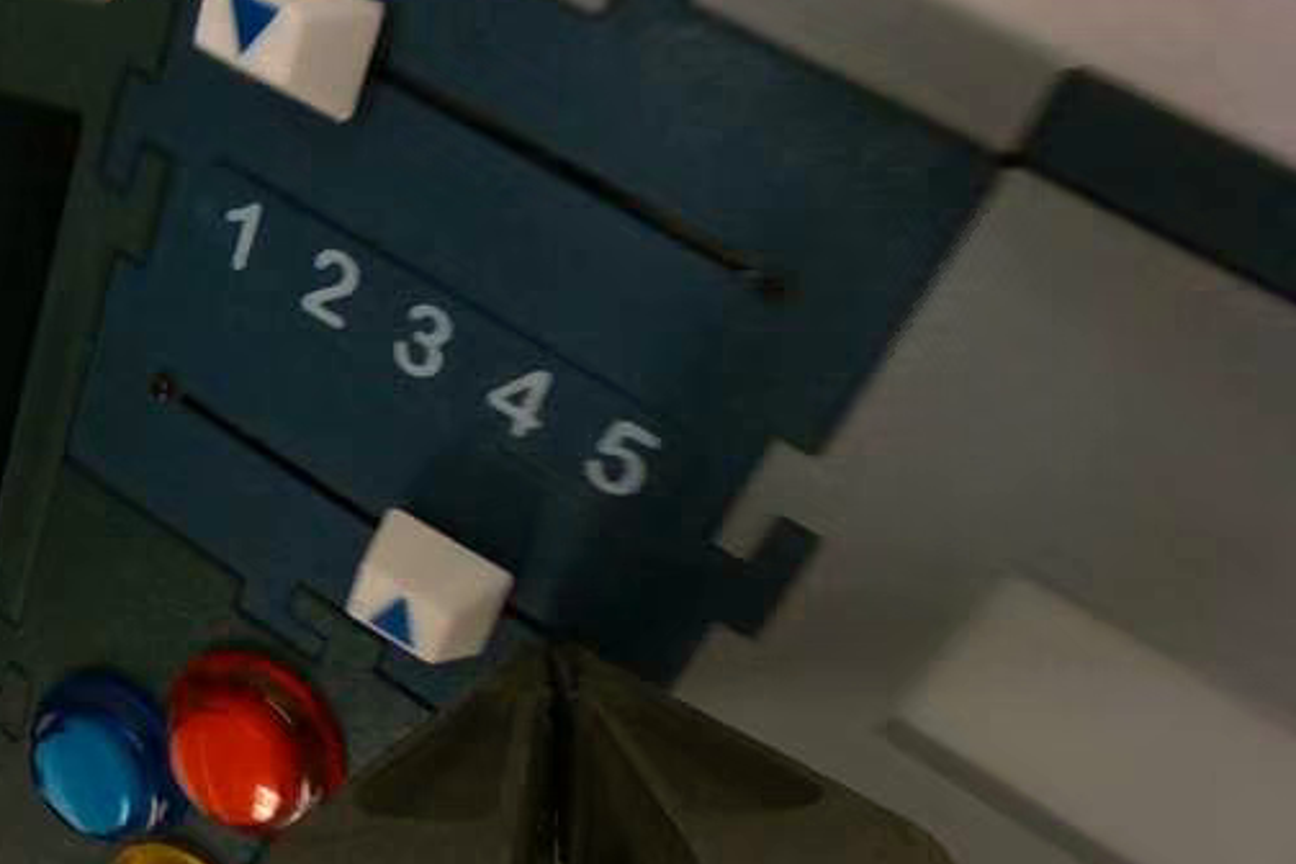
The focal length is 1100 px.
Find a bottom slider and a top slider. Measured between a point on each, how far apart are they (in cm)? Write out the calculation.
Bottom slider: at (430, 590), depth ≈ 14.0 cm
Top slider: at (291, 37), depth ≈ 12.3 cm
Gap in the image plane ≈ 6.5 cm
Depth gap = 14.0 - 12.3 = 1.7 cm
Total distance = sqrt(gap in the image plane^2 + depth gap^2) = sqrt(6.5^2 + 1.7^2) = 6.7 cm
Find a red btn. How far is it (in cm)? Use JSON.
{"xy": [253, 744], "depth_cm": 16.9}
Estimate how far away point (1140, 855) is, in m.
0.129
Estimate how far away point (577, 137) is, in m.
0.128
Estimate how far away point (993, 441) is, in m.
0.121
